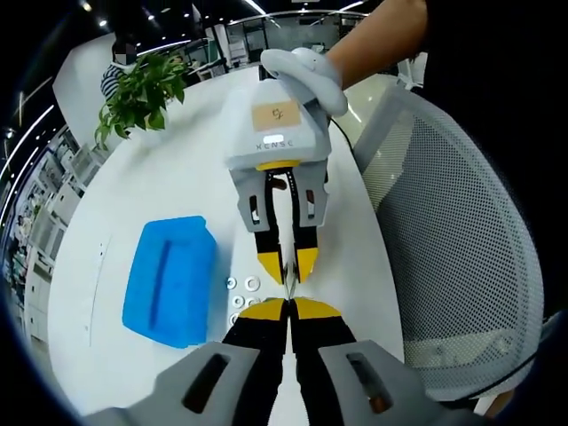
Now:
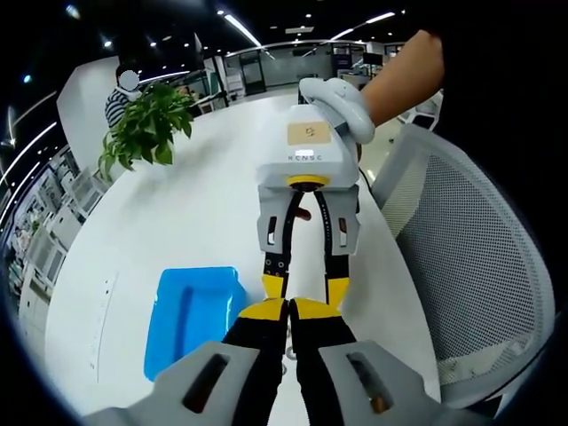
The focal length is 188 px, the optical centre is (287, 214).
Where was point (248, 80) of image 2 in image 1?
[251, 47]
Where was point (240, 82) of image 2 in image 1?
[244, 50]
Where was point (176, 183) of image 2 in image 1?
[168, 147]
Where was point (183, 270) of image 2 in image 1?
[161, 222]
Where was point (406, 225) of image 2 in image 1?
[389, 189]
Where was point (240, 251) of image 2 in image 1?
[218, 206]
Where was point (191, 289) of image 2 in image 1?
[169, 242]
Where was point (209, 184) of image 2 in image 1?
[198, 145]
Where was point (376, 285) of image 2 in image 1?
[346, 245]
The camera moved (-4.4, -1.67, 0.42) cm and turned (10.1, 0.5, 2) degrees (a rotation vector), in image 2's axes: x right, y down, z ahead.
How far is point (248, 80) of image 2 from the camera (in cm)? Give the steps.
Same point in image 1: (251, 47)
Lens distortion: too large to triangulate
Depth by eye ≈ 460.8 cm
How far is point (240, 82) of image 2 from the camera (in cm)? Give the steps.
Same point in image 1: (244, 50)
Lens distortion: too large to triangulate
Depth by eye ≈ 464.7 cm
